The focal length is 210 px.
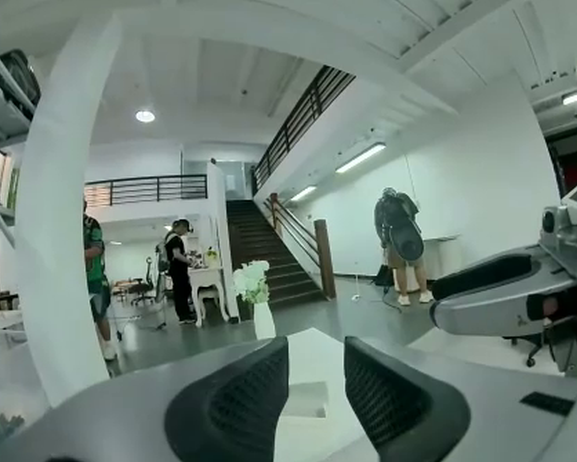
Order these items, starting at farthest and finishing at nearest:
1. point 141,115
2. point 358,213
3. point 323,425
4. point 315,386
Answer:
point 141,115
point 358,213
point 315,386
point 323,425

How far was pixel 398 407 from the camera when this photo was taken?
57 millimetres

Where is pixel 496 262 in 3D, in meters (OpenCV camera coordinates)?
(0.177, 0.027, 0.127)

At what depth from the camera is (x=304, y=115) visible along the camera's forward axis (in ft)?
11.116

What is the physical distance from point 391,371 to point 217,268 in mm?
2905

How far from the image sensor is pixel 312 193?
5264 millimetres

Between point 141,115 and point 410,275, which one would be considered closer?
point 410,275

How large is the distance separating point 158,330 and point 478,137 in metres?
5.000

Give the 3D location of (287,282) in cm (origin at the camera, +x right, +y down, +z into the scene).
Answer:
(-1.9, 86.2, 345.3)

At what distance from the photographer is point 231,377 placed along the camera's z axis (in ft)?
0.228

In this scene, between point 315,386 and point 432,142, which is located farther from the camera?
point 432,142

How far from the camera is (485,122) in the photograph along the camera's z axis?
5.659 feet

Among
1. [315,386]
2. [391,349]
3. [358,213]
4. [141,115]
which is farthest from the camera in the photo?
[141,115]

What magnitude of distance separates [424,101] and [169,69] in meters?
5.199

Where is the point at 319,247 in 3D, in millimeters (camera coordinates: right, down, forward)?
(479, 259, 3189)

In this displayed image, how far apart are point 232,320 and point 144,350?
1.140 metres

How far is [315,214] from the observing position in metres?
5.225

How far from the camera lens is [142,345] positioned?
2.104 metres

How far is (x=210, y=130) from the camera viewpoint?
19.276 ft

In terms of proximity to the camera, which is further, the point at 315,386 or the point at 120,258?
the point at 120,258

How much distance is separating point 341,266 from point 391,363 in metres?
4.693

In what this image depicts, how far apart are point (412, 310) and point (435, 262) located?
2.929ft

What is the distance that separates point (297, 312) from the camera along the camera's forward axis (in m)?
2.727
